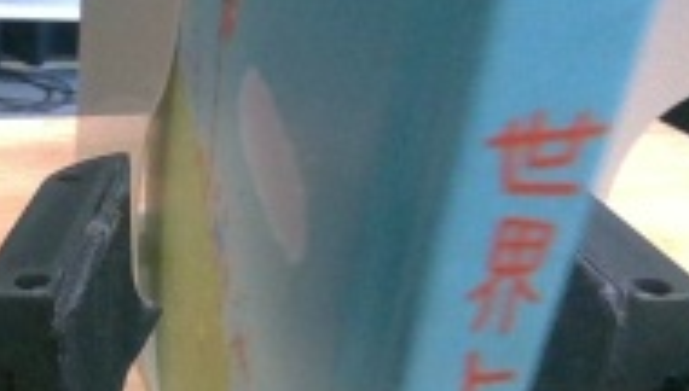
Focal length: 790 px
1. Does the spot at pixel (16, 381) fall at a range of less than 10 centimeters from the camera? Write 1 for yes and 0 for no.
1
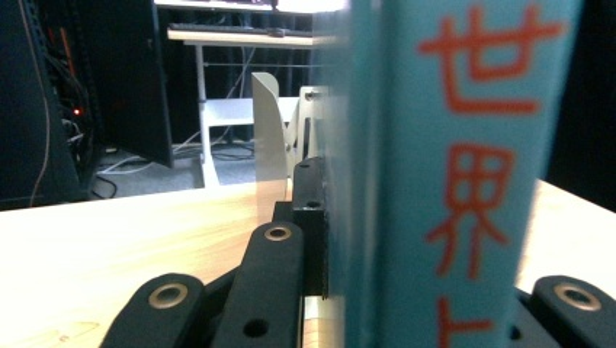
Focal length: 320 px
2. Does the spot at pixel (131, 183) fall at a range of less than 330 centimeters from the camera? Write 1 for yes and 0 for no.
1
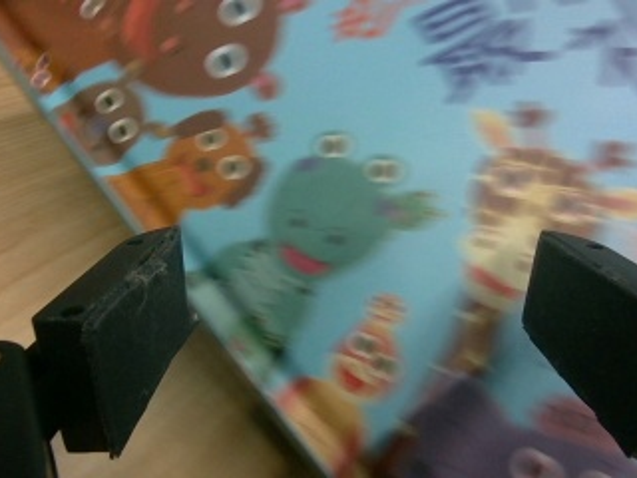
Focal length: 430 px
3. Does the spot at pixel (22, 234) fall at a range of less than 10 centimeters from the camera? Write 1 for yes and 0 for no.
0
